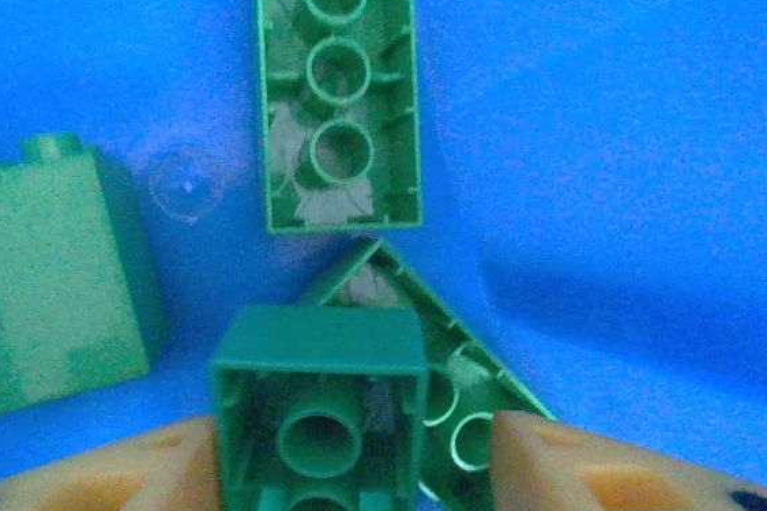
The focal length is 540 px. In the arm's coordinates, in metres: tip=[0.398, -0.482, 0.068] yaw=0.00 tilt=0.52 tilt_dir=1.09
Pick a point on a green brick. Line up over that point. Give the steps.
Green brick: at (319, 391)
Going straight down, the gripper lands at: (358, 443)
Gap right in the picture ≈ -0.009 m
Gap up in the picture ≈ 0.012 m
Picture right, in the arm's axes = (cos(yaw), sin(yaw)) = (cos(0.00), sin(0.00)) = (1.000, 0.000)
Picture up, in the arm's axes = (-sin(yaw), cos(yaw)) = (0.000, 1.000)
Move = gap right × picture right + gap up × picture up = -0.009 × (1.000, 0.000) + 0.012 × (0.000, 1.000) = (-0.009, 0.012) m
Target = tip + move = (0.398, -0.482) + (-0.009, 0.012) = (0.389, -0.470) m
Distance to move = √((-0.009)² + 0.012²) = 0.015 m
Lined up to begin with (within 0.02 m)? 0.015 < 0.02, so yes
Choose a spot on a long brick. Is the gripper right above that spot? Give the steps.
Long brick: at (338, 78)
Going straight down, the gripper lands at: (358, 443)
Gap right in the picture ≈ 0.002 m
Gap up in the picture ≈ 0.071 m
Picture right, in the arm's axes = (cos(yaw), sin(yaw)) = (cos(0.00), sin(0.00)) = (1.000, 0.000)
Picture up, in the arm's axes = (-sin(yaw), cos(yaw)) = (0.000, 1.000)
Move = gap right × picture right + gap up × picture up = 0.002 × (1.000, 0.000) + 0.071 × (0.000, 1.000) = (0.002, 0.071) m
Target = tip + move = (0.398, -0.482) + (0.002, 0.071) = (0.400, -0.411) m
Distance to move = √(0.002² + 0.071²) = 0.071 m
Lined up (within 0.02 m)? 0.071 ≥ 0.02, so no
